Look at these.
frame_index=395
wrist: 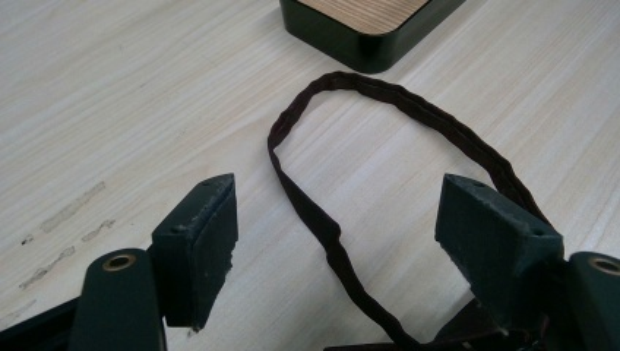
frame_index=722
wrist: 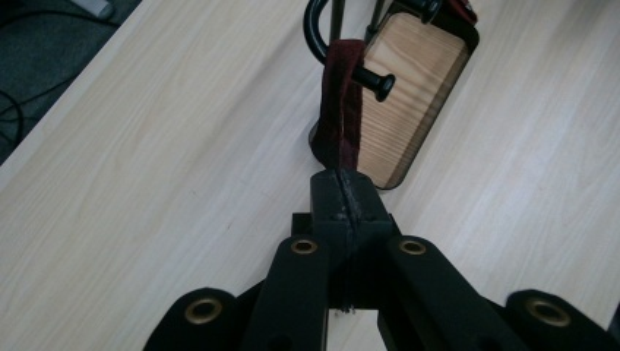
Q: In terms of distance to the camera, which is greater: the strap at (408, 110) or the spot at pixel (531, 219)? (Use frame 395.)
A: strap at (408, 110)
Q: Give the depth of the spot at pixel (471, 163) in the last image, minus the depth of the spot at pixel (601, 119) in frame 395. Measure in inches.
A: 5.6
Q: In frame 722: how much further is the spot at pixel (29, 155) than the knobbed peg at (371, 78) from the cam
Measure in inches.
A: 8.7
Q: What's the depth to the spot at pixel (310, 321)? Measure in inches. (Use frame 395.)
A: 5.5
